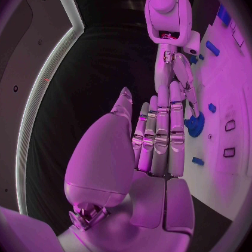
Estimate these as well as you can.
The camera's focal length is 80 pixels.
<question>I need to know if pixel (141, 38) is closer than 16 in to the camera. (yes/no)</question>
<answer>no</answer>
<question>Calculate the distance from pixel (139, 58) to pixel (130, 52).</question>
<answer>4 in</answer>
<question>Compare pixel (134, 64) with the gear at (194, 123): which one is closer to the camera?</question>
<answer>the gear at (194, 123)</answer>
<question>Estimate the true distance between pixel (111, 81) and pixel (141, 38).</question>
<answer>23 in</answer>
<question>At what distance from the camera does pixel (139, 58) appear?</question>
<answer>26 in</answer>
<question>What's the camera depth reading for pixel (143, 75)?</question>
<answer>25 in</answer>
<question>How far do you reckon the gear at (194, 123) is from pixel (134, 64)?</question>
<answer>26 in</answer>
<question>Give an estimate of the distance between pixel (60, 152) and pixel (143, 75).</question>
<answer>36 in</answer>
